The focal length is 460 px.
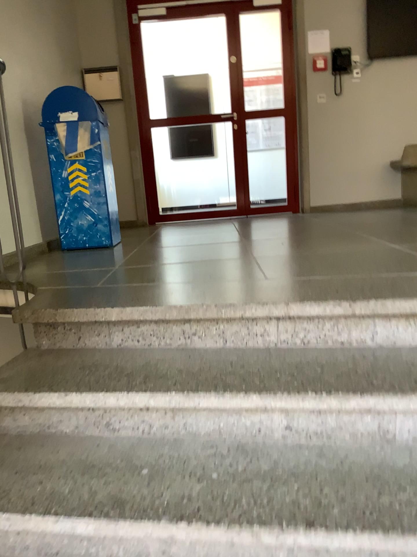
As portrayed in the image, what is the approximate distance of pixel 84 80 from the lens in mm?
4762

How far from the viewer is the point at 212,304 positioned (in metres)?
1.54

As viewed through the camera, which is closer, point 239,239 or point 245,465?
point 245,465

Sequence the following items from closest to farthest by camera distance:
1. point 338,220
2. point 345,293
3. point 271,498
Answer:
point 271,498 < point 345,293 < point 338,220

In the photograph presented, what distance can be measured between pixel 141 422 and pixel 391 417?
0.71 m

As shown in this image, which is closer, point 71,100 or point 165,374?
point 165,374

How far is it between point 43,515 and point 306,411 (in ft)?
2.34

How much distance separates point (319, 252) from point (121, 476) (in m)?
1.49

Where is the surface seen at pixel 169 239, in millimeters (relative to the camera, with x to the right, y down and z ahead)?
(-273, -236, 3297)

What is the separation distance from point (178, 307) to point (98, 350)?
35 cm

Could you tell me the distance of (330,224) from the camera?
345cm

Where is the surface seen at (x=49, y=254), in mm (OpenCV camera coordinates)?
(-1048, -118, 3059)

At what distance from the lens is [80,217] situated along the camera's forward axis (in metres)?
3.17

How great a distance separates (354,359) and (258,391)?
0.36m

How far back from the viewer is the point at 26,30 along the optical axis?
318 cm

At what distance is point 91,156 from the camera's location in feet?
10.3

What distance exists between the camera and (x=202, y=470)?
3.92 feet

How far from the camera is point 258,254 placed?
2377 millimetres

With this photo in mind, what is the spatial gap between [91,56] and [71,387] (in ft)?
13.9

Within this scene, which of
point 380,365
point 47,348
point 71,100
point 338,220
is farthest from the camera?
point 338,220

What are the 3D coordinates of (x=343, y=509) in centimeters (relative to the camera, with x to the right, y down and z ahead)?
(31, 53, 104)

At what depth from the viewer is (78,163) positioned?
313cm
